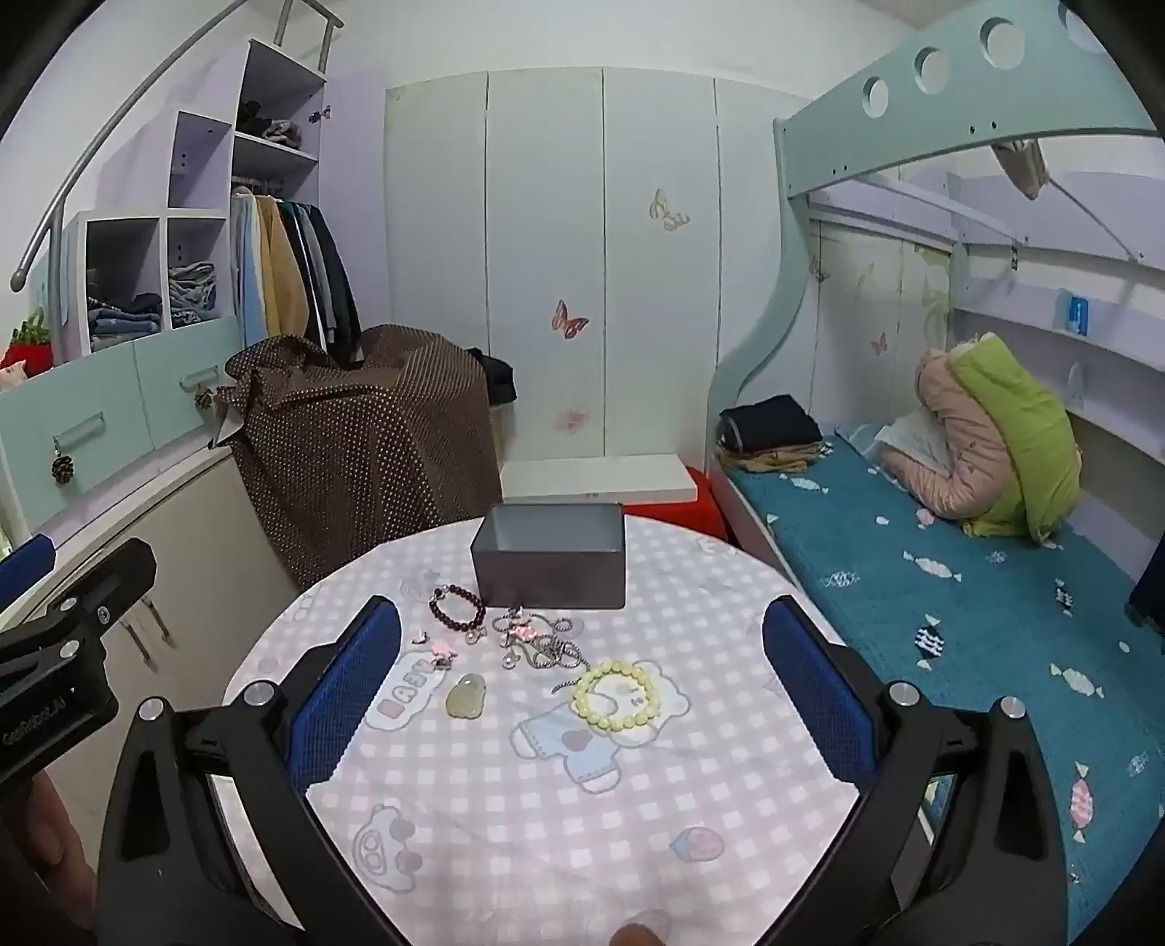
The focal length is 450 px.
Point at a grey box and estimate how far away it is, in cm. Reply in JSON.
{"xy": [536, 553], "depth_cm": 39.6}
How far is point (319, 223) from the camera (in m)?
1.085
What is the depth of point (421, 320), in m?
1.425
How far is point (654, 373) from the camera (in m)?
1.518
